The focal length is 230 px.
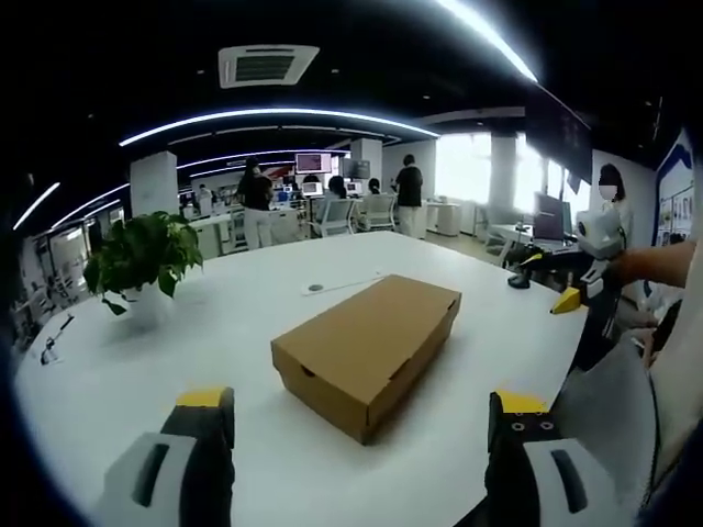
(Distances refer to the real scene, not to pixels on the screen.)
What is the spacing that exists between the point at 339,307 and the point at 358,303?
0.032 metres

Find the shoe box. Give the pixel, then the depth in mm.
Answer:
(367, 349), 266 mm

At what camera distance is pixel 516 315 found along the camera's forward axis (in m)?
0.491

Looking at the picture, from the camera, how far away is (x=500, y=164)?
3473 millimetres

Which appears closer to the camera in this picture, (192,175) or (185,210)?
(185,210)

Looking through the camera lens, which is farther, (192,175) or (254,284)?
(192,175)

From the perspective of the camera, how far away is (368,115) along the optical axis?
3.634m

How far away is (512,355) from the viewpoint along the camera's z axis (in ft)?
1.201

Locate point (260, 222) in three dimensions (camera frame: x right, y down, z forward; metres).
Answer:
(-1.251, -0.786, 2.558)

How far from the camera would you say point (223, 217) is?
272.5cm

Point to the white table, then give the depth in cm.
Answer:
(220,340), 40.5 cm

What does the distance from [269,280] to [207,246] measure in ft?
8.459

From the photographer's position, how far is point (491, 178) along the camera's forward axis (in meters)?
3.736

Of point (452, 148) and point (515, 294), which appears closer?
point (515, 294)

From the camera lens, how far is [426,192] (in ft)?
16.627

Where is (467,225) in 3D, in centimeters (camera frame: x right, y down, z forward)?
(220.2, -129.1, 443.0)

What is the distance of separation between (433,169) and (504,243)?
3.582 m

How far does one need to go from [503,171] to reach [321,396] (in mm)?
4854

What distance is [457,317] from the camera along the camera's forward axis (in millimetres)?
497
